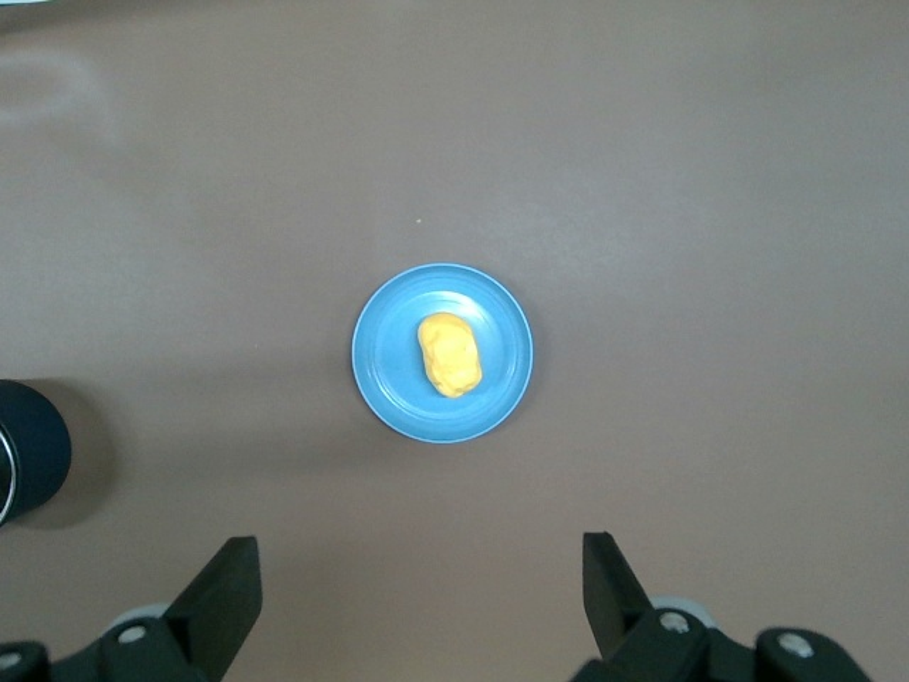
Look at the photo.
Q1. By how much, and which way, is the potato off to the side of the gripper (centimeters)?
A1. 0.6 cm right

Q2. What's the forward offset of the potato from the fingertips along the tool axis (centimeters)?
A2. 41.2 cm

